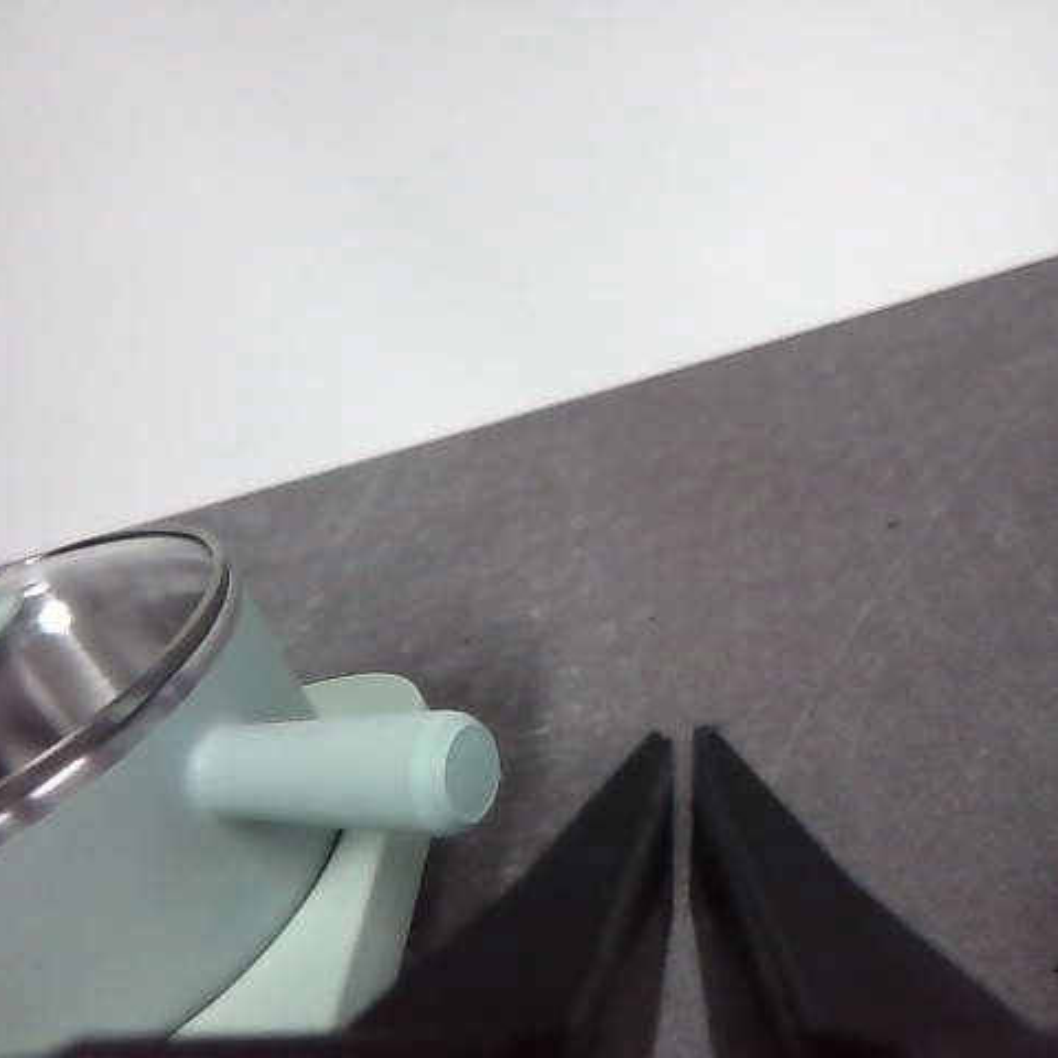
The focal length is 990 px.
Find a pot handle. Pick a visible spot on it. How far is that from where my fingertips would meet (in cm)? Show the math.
Where the fingertips would meet: pixel (684, 764), depth ≈ 12.3 cm
Pot handle: pixel (347, 774), depth ≈ 25.6 cm
Forward = object depth - fingertip depth = 25.6 - 12.3 = 13.3 cm
Right of the fingertips ≈ -8.6 cm
Down from the fingertips ≈ 3.4 cm
Straight-line distance = √(forward² + right² + down²) = √(13.3² + (-8.6)² + 3.4²) = 16.2 cm
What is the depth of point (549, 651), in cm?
48.4
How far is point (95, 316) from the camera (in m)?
0.727
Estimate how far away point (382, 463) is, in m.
0.762
